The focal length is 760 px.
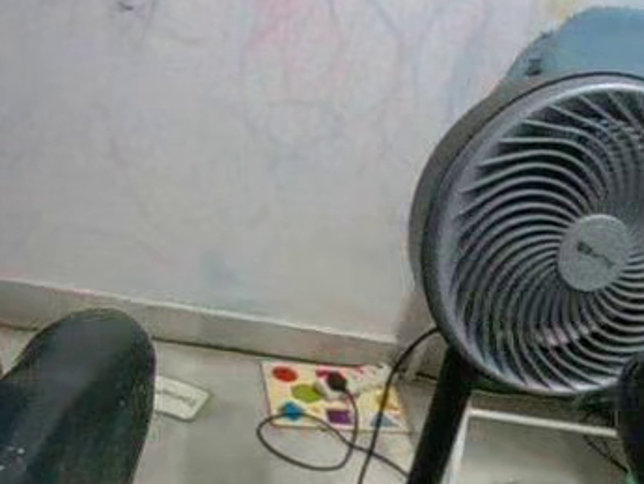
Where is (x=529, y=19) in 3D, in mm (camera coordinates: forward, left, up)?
(1275, -340, 362)

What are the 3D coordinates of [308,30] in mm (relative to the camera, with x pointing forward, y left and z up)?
(1260, 20, 336)

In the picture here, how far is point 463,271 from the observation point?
560mm

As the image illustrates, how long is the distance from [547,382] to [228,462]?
2.312 ft

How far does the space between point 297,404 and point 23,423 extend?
4.242 ft

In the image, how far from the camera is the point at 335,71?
4.214 ft

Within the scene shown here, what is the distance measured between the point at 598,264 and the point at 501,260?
7.4 centimetres

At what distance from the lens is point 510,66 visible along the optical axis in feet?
4.264

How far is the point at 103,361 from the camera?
83 millimetres

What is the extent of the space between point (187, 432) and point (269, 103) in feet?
1.829

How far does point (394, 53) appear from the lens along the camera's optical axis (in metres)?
1.280

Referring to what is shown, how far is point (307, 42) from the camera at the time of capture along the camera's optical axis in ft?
4.150

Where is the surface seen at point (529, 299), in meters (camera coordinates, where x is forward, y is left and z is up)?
(0.575, -0.159, -0.044)

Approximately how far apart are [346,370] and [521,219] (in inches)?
37.27

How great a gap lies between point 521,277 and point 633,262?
0.288 feet

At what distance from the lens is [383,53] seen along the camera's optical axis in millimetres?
1279

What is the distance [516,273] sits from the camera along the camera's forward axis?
0.565 metres

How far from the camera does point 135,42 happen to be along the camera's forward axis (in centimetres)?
124.8
